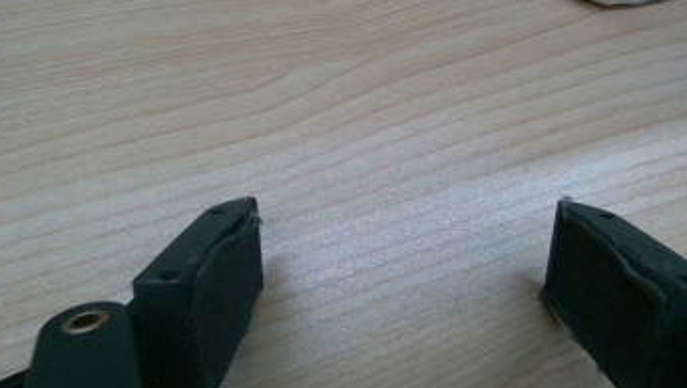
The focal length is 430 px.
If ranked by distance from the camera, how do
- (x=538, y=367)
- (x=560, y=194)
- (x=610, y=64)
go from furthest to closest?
(x=610, y=64) → (x=560, y=194) → (x=538, y=367)

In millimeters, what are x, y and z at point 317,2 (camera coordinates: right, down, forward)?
(-9, -70, 159)

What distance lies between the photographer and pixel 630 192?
0.399 feet

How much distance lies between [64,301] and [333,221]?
6.9 centimetres

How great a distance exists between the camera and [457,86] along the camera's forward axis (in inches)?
5.54

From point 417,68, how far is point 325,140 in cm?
4.2

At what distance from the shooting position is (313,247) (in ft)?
0.378

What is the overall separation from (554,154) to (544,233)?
2.7 centimetres

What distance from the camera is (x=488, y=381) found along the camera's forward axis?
99 millimetres

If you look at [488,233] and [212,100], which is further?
[212,100]

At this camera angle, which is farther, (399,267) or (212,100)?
(212,100)

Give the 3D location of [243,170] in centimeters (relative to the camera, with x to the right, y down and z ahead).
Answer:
(-2.9, -0.7, 12.6)

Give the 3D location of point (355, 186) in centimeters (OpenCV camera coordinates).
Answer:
(0.4, -0.2, 12.4)

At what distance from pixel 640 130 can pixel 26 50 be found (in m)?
0.202

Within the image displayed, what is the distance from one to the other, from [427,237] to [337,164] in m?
0.034

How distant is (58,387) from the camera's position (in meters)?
0.050

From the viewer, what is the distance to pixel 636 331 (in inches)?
2.56

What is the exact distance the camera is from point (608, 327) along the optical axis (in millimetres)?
72

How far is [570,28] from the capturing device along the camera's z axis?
6.03 inches

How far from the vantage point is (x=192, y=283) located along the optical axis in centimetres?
6.4

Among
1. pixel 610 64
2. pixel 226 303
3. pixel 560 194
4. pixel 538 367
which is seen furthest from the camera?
pixel 610 64

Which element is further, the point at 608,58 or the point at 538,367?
the point at 608,58

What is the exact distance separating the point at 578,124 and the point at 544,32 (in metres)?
0.041
